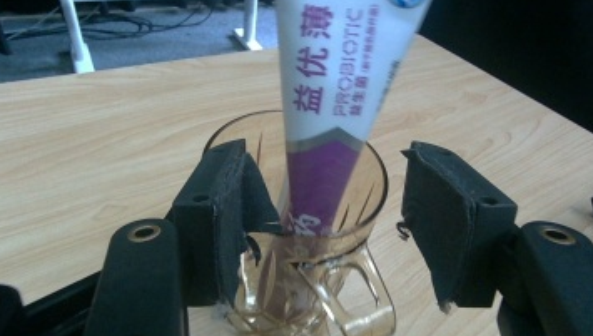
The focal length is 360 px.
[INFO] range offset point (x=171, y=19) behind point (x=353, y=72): 1787 mm
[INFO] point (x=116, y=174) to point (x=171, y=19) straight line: 1859 mm
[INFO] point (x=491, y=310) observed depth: 229 mm
